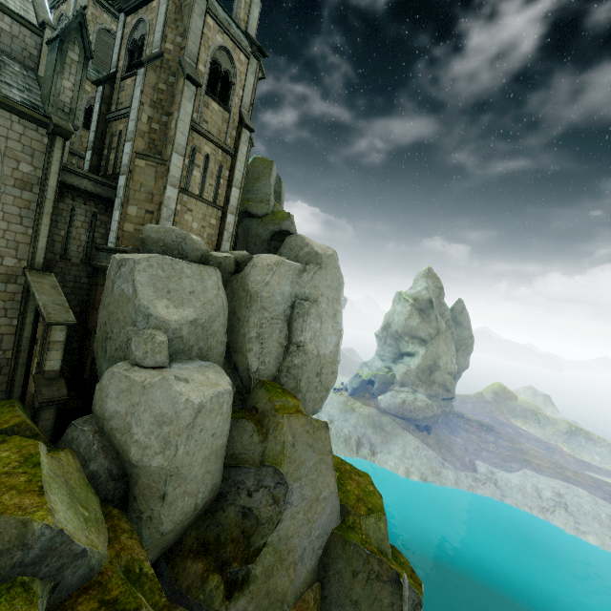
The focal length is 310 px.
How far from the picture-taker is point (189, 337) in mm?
12852

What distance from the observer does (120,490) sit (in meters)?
9.95

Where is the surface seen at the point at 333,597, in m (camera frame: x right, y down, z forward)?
(1.16, 11.98, 12.55)

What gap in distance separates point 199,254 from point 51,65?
9.65 meters

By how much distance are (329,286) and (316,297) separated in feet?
6.44

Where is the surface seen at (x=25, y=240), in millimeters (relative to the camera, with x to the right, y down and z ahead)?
(-11945, -2788, 13023)

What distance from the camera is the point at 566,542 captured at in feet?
117

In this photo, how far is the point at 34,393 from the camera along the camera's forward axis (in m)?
11.3

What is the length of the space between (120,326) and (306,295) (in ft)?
31.0

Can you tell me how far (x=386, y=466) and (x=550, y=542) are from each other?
64.4ft

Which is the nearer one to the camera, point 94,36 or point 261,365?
point 261,365

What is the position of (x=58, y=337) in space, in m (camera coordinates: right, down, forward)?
(-9.46, 1.23, 11.71)

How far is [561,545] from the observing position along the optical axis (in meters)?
35.5

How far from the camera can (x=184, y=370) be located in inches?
456

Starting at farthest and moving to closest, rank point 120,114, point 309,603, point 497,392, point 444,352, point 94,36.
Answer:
1. point 497,392
2. point 444,352
3. point 94,36
4. point 120,114
5. point 309,603

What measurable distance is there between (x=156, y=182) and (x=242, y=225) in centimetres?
707

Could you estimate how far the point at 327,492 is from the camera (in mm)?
13820

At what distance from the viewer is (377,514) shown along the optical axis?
605 inches

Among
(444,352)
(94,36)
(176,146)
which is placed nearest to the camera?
(176,146)

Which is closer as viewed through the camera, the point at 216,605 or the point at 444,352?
the point at 216,605

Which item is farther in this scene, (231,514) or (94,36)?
(94,36)

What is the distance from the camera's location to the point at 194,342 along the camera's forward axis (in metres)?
13.1

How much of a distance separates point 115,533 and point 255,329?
9.04 meters
